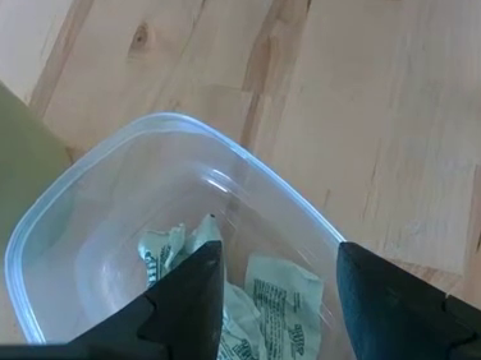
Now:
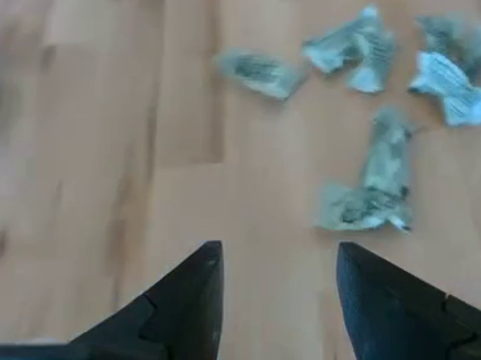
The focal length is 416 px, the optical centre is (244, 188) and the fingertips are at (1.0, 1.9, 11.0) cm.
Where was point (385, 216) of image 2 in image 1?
out of view
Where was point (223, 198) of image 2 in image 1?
[390, 41]
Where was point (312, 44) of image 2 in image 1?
out of view
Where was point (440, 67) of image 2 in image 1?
out of view
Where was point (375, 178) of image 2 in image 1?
out of view
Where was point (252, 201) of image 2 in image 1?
[424, 50]
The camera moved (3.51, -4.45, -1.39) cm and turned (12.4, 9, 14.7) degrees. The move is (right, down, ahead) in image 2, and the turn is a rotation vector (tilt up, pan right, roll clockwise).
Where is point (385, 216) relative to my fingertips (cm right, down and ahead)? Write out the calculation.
Same point in image 1: out of view, so can't triangulate
Depth ≈ 21.3 cm
Right of the camera = (x − centre x) × depth ÷ focal length = (385 − 244) × 21.3 ÷ 416 = 7.2 cm
Down from the camera = (y − centre y) × depth ÷ focal length = (216 − 188) × 21.3 ÷ 416 = 1.4 cm
Offset = (right, down, depth) − fingertips = (7.2, 1.4, 21.3) − (1.0, 1.9, 11.0) = (6.2, -0.5, 10.3) cm
If I closed now, would that point be between the fingertips? no
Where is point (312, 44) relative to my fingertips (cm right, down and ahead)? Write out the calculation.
Same point in image 1: out of view, so can't triangulate
Depth ≈ 26.8 cm
Right of the camera = (x − centre x) × depth ÷ focal length = (312 − 244) × 26.8 ÷ 416 = 4.4 cm
Down from the camera = (y − centre y) × depth ÷ focal length = (44 − 188) × 26.8 ÷ 416 = -9.3 cm
Offset = (right, down, depth) − fingertips = (4.4, -9.3, 26.8) − (1.0, 1.9, 11.0) = (3.4, -11.2, 15.8) cm
If I closed now, would that point be between the fingertips? no
